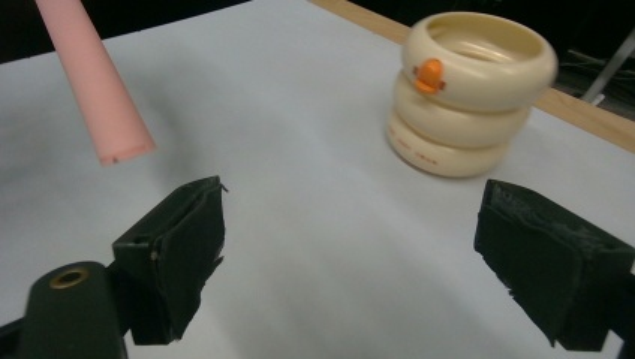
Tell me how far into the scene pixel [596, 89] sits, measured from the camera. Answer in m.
Somewhere near 1.320 meters.
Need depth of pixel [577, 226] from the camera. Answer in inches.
Estimated at 2.7 inches.
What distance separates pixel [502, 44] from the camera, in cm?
Looks like 24.3 centimeters.
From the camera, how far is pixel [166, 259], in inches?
Around 2.6 inches.
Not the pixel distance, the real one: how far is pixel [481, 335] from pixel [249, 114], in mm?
Just about 256 millimeters.
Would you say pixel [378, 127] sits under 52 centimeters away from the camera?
yes
